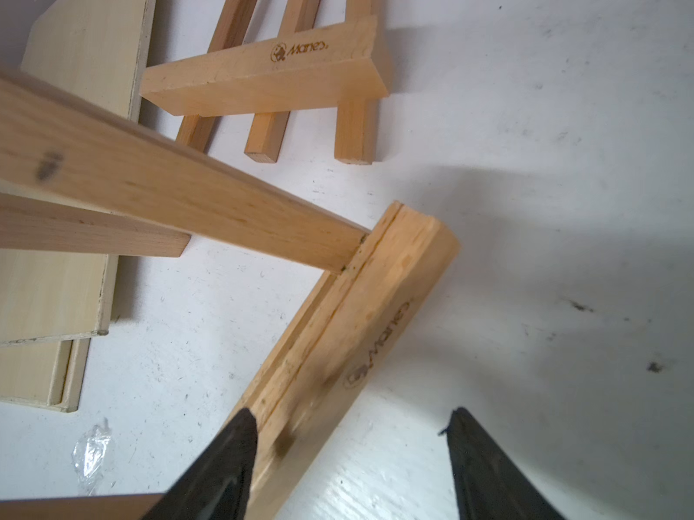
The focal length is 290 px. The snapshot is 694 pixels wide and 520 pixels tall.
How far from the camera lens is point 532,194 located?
133 mm

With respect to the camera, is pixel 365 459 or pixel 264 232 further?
pixel 365 459

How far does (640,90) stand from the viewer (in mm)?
123

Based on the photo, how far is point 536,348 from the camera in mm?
122

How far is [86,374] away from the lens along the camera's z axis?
0.833 feet

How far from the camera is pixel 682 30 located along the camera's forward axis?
12.1cm

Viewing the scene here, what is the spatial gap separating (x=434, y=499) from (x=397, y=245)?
0.355ft

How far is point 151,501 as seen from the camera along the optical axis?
12.1 cm

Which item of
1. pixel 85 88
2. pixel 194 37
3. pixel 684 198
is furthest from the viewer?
pixel 85 88

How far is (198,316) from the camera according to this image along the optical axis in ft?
0.689

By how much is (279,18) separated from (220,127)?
0.314 feet

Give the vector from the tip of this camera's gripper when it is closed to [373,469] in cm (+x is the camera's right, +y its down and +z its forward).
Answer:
(1.1, 4.4, 4.5)

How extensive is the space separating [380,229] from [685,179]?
122 mm

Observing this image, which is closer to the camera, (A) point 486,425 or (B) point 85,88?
(A) point 486,425

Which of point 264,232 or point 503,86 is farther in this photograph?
point 503,86

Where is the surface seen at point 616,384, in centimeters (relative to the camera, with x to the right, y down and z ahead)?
(10.2, 4.4, 10.9)

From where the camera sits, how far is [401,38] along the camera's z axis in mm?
180

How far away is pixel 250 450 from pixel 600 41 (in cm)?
21.7

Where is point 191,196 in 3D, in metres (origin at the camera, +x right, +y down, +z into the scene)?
(-0.040, -0.016, 0.076)

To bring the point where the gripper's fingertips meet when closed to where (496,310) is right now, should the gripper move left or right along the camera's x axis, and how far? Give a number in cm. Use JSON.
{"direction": "right", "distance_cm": 6.6}

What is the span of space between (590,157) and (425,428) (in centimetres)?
13.5

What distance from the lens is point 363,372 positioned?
103 millimetres

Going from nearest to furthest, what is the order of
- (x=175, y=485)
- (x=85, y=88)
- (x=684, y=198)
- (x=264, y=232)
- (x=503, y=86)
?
(x=175, y=485), (x=264, y=232), (x=684, y=198), (x=503, y=86), (x=85, y=88)

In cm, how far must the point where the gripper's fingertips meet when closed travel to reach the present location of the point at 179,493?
5.0

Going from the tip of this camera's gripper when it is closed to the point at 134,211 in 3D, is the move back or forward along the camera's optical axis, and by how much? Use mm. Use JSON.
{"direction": "back", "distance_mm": 24}

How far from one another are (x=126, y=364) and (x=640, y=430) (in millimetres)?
309

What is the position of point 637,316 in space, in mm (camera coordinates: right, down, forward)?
(112, 20, 110)
